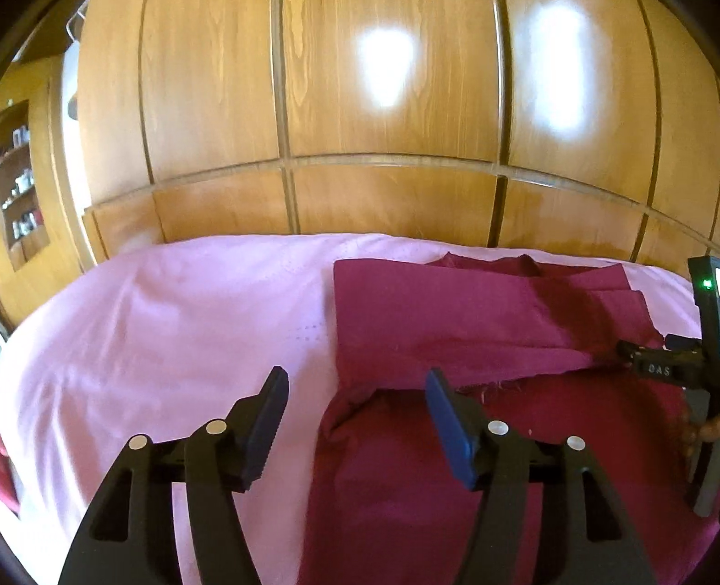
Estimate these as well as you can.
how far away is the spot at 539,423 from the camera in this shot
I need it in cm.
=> Depth: 16.1 cm.
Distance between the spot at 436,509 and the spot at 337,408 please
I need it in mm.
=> approx 98 mm
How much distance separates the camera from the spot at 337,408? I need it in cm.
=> Around 18.5 cm.
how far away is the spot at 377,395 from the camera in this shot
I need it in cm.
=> The camera is 19.5 cm from the spot at 377,395.
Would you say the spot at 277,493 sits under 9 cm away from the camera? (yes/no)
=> no
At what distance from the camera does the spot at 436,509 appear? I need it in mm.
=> It's 126 mm away.
